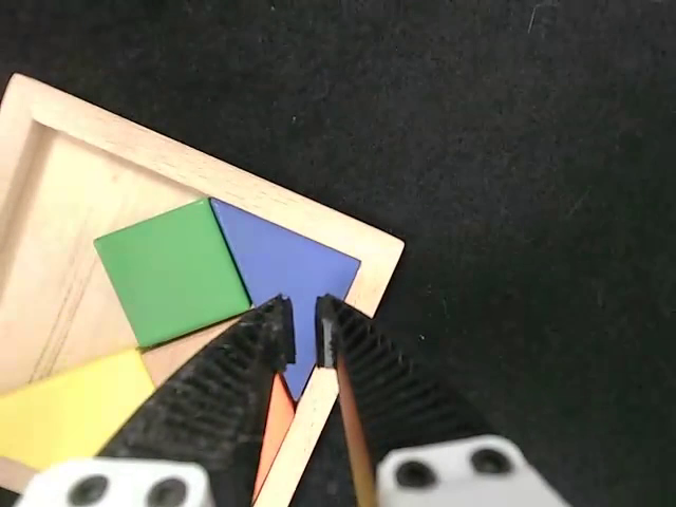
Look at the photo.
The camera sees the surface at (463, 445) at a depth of 8cm.
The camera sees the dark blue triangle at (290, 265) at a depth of 15cm.
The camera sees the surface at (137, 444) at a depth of 8cm.
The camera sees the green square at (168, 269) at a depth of 14cm.
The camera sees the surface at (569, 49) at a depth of 15cm.
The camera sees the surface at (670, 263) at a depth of 16cm.
